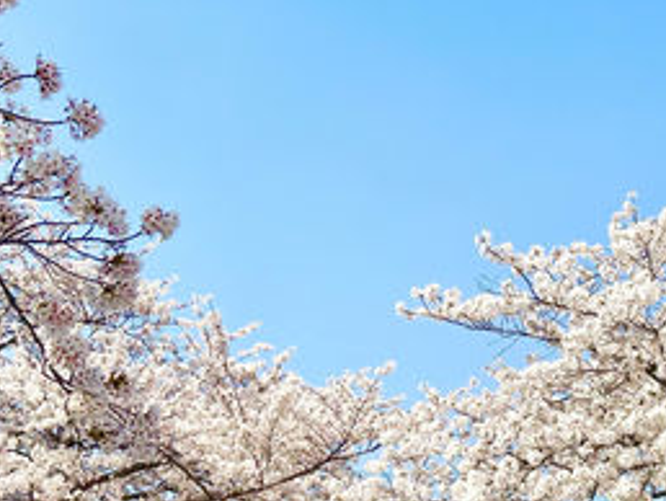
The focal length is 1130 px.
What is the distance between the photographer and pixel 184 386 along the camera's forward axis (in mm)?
15970

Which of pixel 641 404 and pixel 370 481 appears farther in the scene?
pixel 370 481

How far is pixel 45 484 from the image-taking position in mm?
11838

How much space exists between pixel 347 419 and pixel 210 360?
2.11 meters

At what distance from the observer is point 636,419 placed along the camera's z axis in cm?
941

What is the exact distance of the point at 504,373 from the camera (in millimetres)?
11476

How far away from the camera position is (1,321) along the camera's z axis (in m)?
13.4

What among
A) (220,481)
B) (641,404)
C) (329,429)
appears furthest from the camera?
(329,429)

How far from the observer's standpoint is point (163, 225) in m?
6.70

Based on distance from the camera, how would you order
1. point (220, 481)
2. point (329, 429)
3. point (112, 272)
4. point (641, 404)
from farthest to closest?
point (329, 429) → point (220, 481) → point (641, 404) → point (112, 272)

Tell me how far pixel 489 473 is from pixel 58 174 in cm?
567

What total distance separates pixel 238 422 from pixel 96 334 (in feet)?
8.69

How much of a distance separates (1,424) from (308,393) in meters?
4.62

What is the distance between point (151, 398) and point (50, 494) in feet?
4.64

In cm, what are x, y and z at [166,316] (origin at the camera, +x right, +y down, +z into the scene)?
(-262, 108, 1837)

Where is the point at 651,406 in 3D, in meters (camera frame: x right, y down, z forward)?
(2.81, 1.37, 9.69)

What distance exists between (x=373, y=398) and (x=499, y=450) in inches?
177

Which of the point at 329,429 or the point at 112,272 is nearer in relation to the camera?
the point at 112,272

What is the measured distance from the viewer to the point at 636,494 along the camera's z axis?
947 cm

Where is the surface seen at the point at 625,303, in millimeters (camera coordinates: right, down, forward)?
(2642, 473, 10033)

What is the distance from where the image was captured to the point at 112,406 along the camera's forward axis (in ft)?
31.4

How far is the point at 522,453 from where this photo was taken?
34.3 ft
